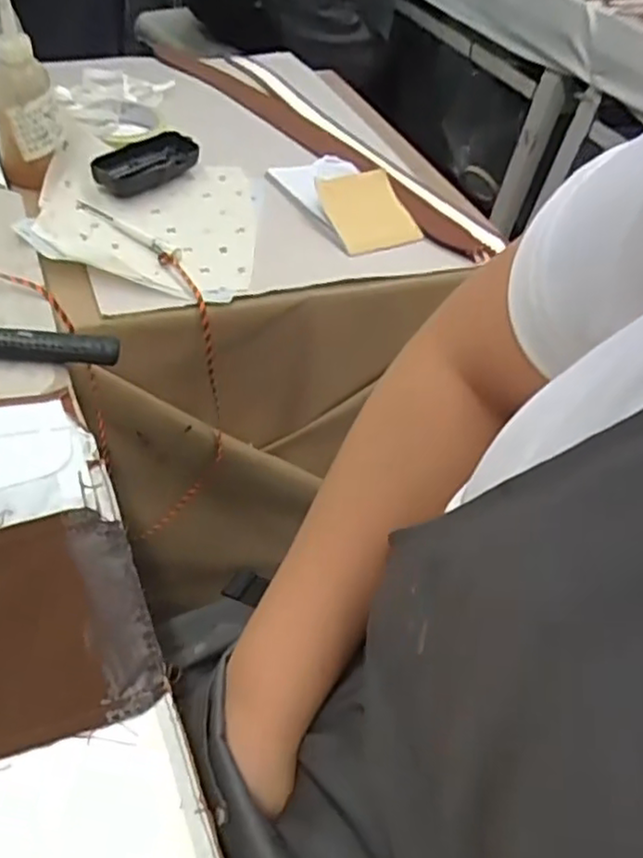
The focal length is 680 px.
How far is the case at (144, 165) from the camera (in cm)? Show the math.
Opposite edges: (94, 181), (198, 145)
Real size ≈ 11.1 cm
Apparent size = √((198 − 94)² + (181 − 145)²) = 110 px
Depth = focal length × real size ÷ apparent size = 680 × 11.1 ÷ 110 = 68.6 cm
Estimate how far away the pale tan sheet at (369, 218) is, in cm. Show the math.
Opposite edges: (318, 180), (421, 239)
Real size ≈ 11.4 cm
Apparent size = √((421 − 318)² + (239 − 180)²) = 119 px
Depth = focal length × real size ÷ apparent size = 680 × 11.4 ÷ 119 = 65.1 cm
